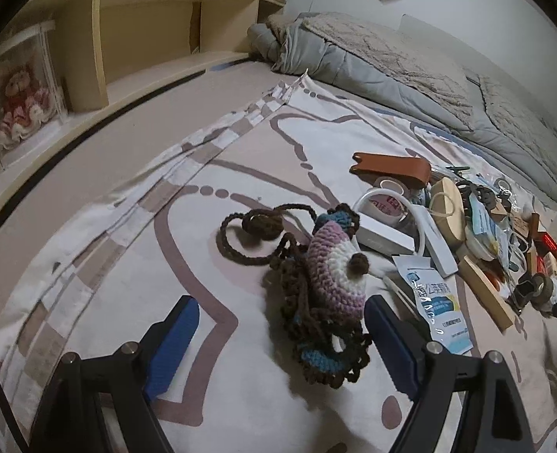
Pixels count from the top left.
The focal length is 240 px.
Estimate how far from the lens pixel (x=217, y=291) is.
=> 142 mm
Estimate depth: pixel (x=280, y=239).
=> 181 mm
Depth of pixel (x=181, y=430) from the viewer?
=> 78 mm
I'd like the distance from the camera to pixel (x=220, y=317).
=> 132 mm
